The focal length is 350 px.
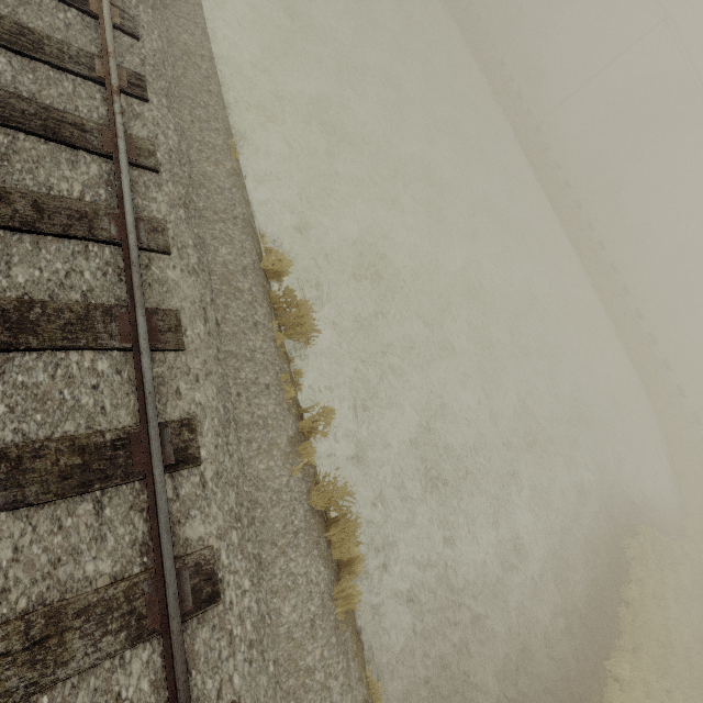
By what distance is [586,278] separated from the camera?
2509 centimetres

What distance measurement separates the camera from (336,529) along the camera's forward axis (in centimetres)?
503

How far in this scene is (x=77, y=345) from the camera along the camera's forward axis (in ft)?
12.1

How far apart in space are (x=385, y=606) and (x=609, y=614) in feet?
26.8

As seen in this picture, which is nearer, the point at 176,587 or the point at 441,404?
the point at 176,587

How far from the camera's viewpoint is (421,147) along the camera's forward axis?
51.5 ft

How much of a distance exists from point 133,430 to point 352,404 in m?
4.14

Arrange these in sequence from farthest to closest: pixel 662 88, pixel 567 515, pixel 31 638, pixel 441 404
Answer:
pixel 662 88
pixel 567 515
pixel 441 404
pixel 31 638

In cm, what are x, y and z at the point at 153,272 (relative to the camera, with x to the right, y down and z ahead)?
(-257, -102, 455)

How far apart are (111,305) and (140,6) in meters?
6.14

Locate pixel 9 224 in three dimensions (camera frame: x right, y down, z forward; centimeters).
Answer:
(-362, -134, 371)

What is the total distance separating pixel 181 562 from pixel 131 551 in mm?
482

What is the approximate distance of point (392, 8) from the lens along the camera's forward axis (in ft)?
71.0

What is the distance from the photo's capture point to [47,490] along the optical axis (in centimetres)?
313

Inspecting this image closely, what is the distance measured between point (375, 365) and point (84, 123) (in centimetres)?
628

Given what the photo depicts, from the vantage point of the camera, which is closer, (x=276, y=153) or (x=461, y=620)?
(x=461, y=620)

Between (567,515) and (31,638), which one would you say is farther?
(567,515)

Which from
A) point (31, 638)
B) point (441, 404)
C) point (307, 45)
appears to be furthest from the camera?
point (307, 45)

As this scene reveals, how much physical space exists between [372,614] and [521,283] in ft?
49.9

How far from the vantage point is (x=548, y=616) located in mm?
8078

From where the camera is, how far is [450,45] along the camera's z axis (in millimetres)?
27859

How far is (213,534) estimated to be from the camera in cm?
385

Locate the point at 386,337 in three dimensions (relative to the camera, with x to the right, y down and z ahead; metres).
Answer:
(0.86, -0.34, 8.74)
